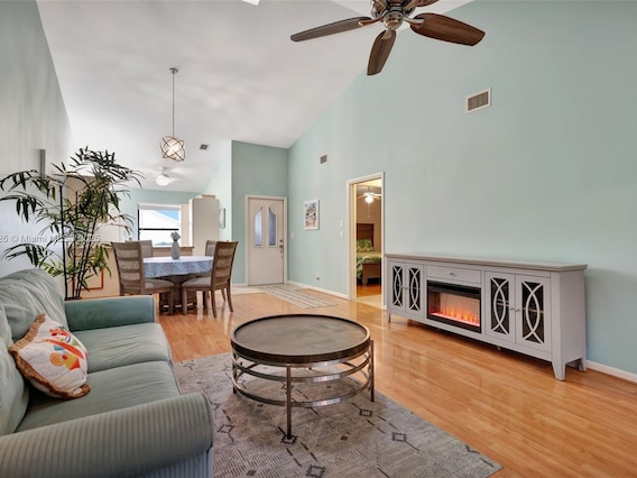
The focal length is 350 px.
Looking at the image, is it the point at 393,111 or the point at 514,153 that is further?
the point at 393,111

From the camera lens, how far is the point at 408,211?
4473mm

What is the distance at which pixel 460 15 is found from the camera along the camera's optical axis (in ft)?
12.4

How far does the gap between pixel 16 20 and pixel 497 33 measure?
4121mm

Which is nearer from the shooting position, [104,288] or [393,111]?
[393,111]

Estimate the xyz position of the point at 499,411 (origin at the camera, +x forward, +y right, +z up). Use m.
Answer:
(2.09, 1.09, -1.03)

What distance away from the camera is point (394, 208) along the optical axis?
469 centimetres

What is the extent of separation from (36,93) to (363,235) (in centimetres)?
672

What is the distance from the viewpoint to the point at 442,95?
3998 mm

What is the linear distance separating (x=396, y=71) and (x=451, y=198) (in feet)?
6.49

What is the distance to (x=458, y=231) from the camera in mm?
3838

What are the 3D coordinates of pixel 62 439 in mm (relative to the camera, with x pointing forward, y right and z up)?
(827, -619, -483)

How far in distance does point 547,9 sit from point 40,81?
4.81m

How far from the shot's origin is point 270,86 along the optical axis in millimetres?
5387

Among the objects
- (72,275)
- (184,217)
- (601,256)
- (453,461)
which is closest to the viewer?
(453,461)

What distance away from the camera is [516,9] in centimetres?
325

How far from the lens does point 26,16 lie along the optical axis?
2843 millimetres

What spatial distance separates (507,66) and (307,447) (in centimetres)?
366

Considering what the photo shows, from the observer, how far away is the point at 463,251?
12.4 feet

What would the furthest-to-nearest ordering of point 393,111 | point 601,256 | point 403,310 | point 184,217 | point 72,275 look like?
point 184,217 → point 393,111 → point 403,310 → point 72,275 → point 601,256

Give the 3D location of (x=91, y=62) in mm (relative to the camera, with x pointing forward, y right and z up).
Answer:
(4451, -2949, 2291)

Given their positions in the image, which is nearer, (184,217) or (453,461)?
(453,461)

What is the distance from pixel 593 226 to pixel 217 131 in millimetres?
6001
